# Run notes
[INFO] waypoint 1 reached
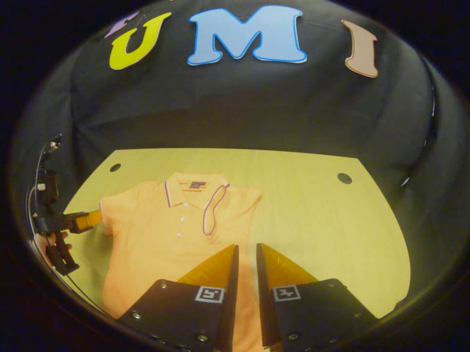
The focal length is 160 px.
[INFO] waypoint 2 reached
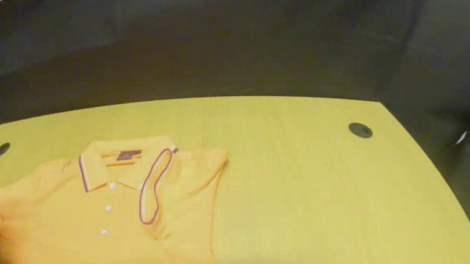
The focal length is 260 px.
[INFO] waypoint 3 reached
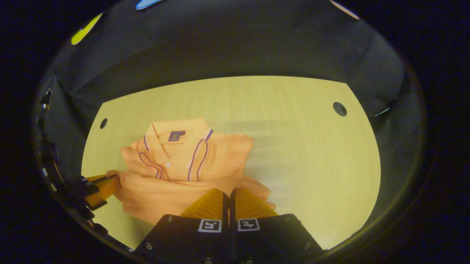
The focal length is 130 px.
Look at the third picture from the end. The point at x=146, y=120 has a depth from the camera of 0.506 metres.
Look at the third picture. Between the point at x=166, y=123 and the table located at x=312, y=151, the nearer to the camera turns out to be the table located at x=312, y=151.
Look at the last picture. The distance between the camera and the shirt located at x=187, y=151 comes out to 0.265 metres.
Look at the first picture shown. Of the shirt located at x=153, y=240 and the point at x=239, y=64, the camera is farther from the point at x=239, y=64.
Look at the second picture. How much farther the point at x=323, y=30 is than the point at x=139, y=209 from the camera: 0.203 metres.
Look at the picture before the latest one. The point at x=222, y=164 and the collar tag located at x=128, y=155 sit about 0.172 metres from each other.
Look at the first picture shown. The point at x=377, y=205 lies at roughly 0.320 metres from the camera.
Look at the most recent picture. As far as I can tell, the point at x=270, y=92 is 0.347 metres from the camera.
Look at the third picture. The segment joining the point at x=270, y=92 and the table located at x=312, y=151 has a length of 0.212 metres.
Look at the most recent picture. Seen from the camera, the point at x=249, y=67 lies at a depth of 0.341 metres.
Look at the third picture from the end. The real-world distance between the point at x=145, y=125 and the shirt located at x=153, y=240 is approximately 0.485 metres.
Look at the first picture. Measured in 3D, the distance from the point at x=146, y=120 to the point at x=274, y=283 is 0.651 metres.
